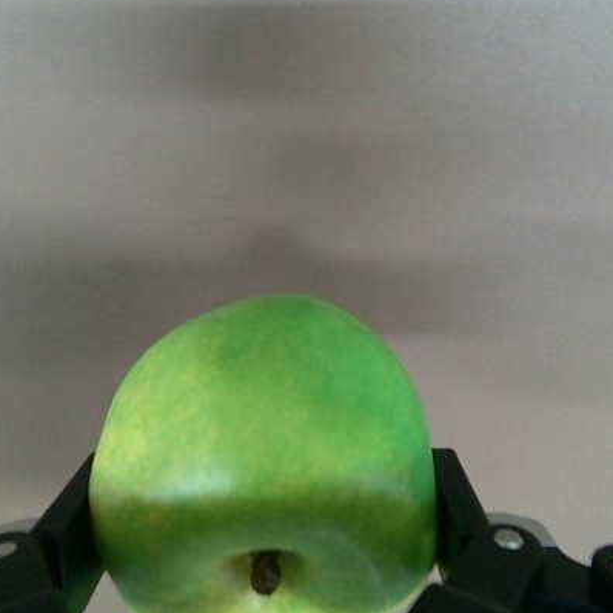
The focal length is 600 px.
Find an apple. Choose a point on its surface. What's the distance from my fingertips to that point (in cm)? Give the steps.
Where the fingertips would meet: pixel (274, 467), depth: about 16.4 cm
Apple: pixel (264, 485), depth: about 11.0 cm
Ahead = object depth - fingertip depth = 11.0 - 16.4 = -5.4 cm
Right of the fingertips: about 0.2 cm
Down from the fingertips: about -1.6 cm
Total distance = sqrt(ahead^2 + right^2 + down^2) = sqrt((-5.4)^2 + 0.2^2 + (-1.6)^2) = 5.6 cm
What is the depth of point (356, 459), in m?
0.12
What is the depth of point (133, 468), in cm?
11.6
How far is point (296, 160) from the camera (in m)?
0.23
